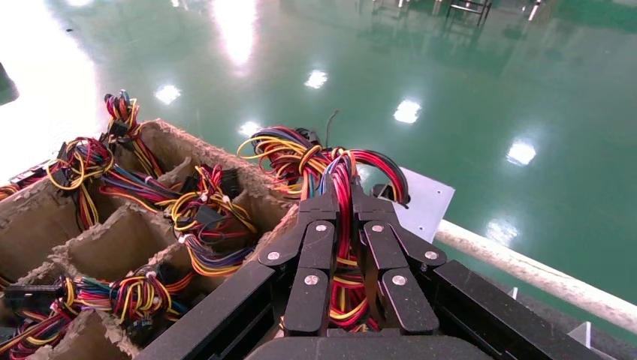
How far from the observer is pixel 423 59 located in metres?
2.77

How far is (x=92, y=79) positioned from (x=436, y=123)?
2.43 meters

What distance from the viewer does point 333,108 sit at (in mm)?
2241

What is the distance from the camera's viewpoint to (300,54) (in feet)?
8.92

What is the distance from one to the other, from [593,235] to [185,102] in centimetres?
247.8

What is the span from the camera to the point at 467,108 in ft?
7.64

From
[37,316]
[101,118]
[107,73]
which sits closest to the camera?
[37,316]

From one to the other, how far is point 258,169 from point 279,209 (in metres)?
0.06

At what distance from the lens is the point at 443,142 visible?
6.762 feet

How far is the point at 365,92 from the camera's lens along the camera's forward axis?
2387 mm

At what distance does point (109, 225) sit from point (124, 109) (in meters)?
0.14

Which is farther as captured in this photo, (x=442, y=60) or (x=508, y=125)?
(x=442, y=60)

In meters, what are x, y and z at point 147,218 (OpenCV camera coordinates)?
(-0.200, 0.041, 0.376)

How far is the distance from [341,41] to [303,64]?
548 mm

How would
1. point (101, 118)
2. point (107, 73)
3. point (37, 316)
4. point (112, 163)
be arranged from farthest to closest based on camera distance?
point (107, 73)
point (101, 118)
point (112, 163)
point (37, 316)

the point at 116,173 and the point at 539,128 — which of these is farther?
the point at 539,128

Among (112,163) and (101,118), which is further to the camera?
(101,118)

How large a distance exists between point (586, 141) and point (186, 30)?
322.1cm

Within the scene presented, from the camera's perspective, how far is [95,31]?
9.084 ft

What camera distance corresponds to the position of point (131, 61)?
98.43 inches

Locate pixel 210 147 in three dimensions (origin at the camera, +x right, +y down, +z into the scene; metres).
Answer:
(-0.142, -0.046, 0.420)

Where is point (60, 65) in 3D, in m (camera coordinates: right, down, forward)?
(-1.927, -0.873, 2.398)

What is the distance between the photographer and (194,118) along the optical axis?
6.824 ft
